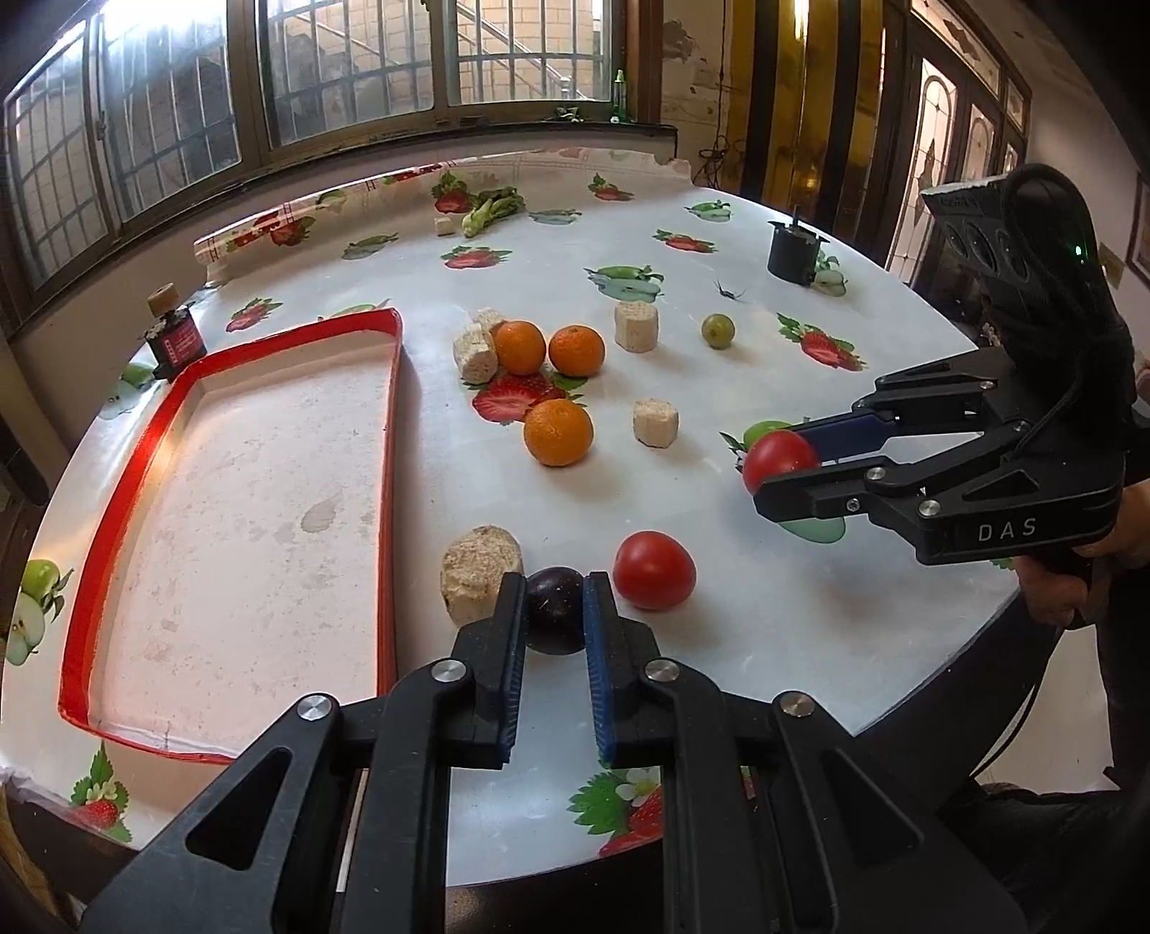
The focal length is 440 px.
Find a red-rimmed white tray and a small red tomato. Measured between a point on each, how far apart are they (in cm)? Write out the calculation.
Red-rimmed white tray: at (233, 588), depth ~ 17.5 cm
Small red tomato: at (652, 572), depth ~ 16.2 cm
Gap across the image ~ 19.9 cm
Depth gap = 17.5 - 16.2 = 1.3 cm
Distance = sqrt(gap across the image**2 + depth gap**2) = sqrt(19.9**2 + 1.3**2) = 19.9 cm
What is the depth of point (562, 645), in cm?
12.6
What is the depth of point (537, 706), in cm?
14.9
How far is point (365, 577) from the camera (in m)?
0.185
